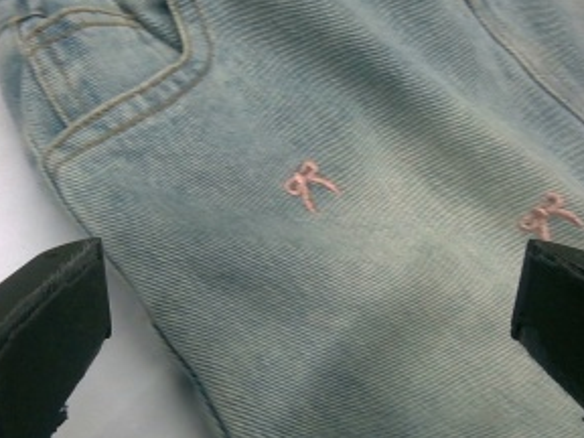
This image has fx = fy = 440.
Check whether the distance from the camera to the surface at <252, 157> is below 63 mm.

No.

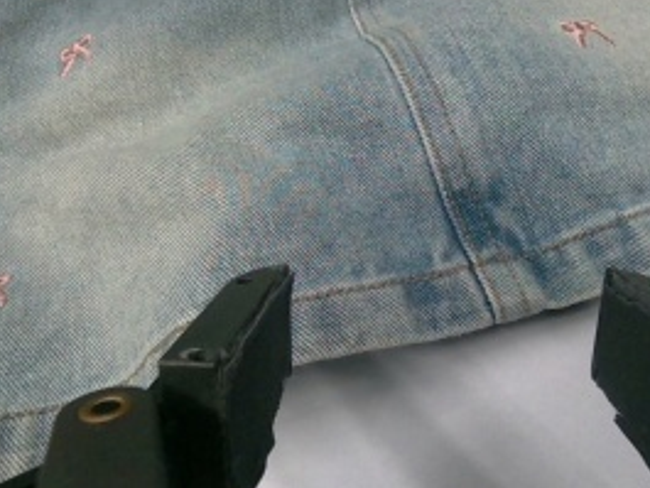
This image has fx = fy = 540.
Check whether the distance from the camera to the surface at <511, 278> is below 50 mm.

No.

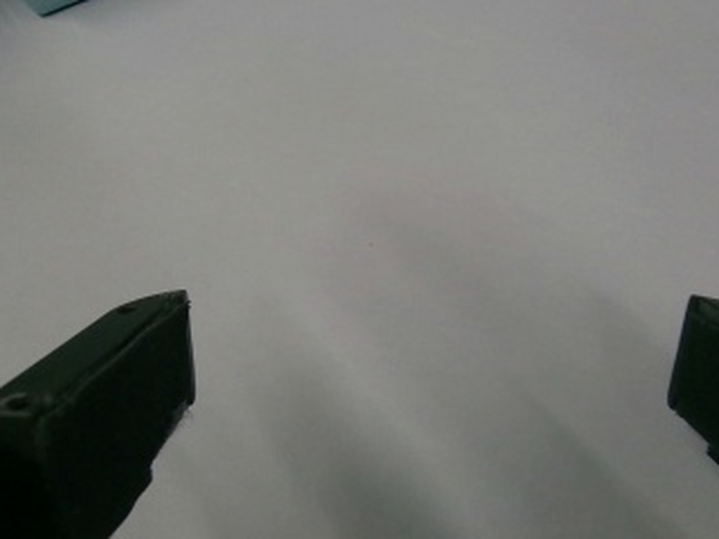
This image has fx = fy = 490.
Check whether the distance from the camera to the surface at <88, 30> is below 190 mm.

No.

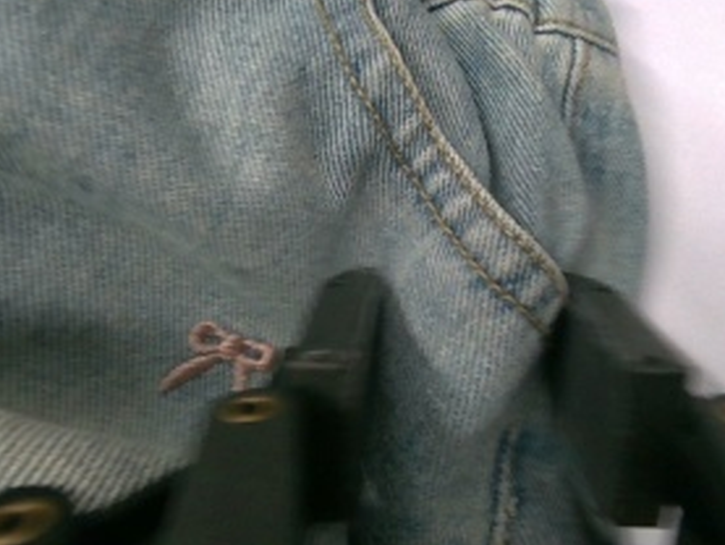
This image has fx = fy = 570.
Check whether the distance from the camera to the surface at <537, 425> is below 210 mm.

Yes.

